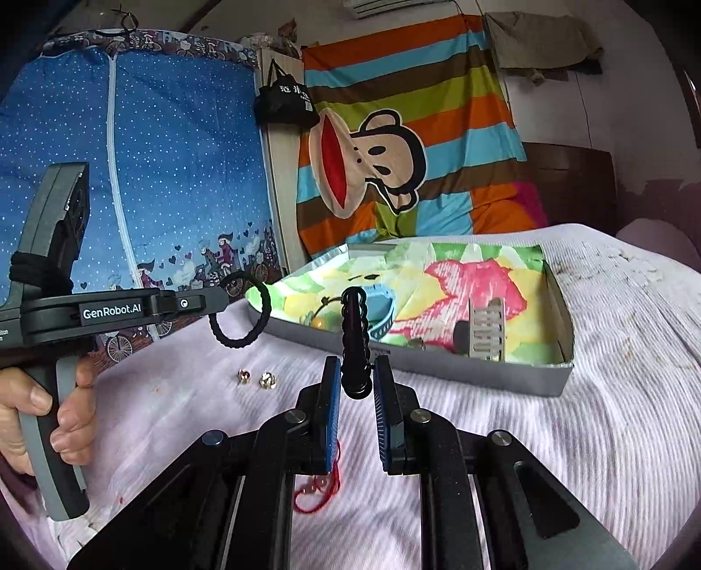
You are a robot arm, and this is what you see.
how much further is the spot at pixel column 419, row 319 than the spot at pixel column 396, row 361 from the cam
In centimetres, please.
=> 7 centimeters
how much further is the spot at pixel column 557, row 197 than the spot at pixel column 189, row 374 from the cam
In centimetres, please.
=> 89 centimeters
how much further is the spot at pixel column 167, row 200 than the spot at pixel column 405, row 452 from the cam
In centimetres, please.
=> 68 centimeters
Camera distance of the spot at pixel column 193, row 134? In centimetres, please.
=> 77 centimeters
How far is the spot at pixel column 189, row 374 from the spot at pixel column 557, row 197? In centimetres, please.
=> 172 centimeters
